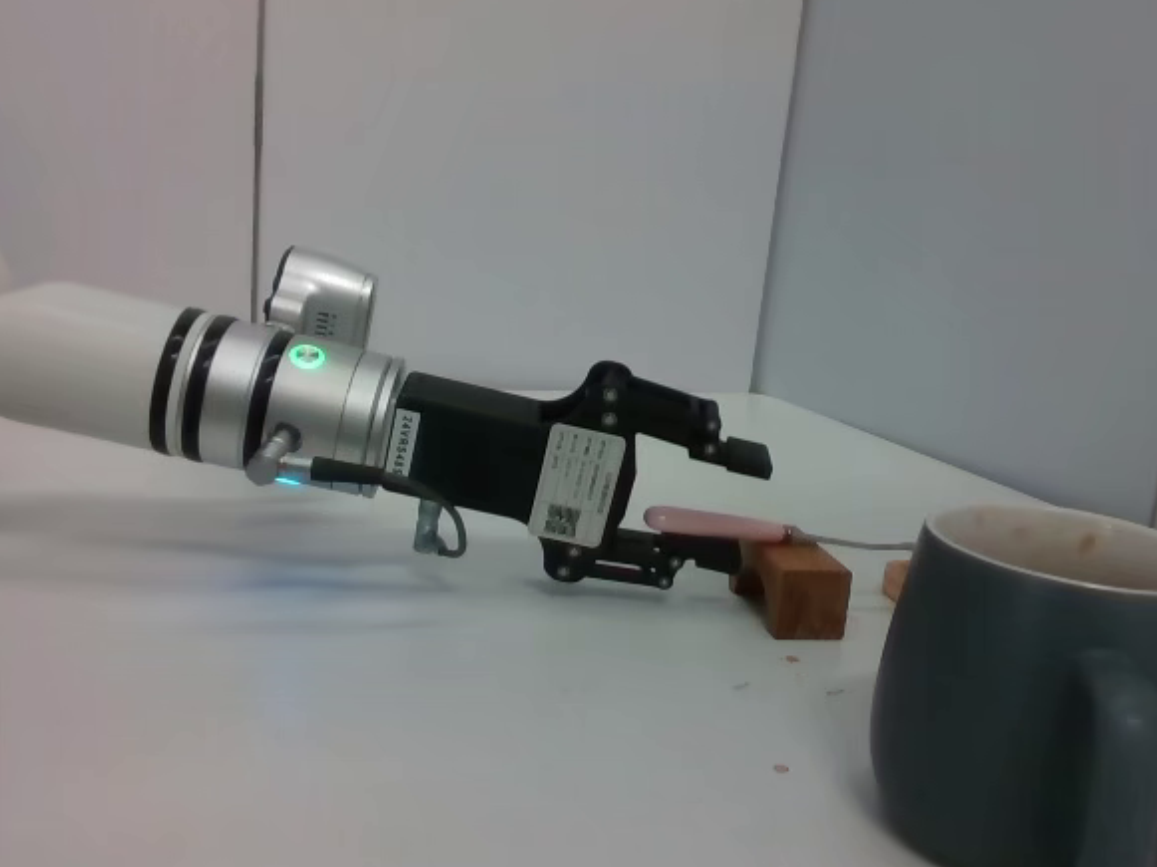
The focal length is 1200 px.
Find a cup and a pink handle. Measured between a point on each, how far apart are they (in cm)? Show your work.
Cup: at (1048, 722), depth: about 29.9 cm
Pink handle: at (678, 521), depth: about 48.8 cm
Difference in the image plane: about 9.1 cm
Depth difference = 48.8 - 29.9 = 18.9 cm
Straight-line distance = sqrt(difference in the image plane^2 + depth difference^2) = sqrt(9.1^2 + 18.9^2) = 21.0 cm
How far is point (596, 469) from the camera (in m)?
0.468
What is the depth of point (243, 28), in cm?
79.2
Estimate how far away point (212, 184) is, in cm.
80.7
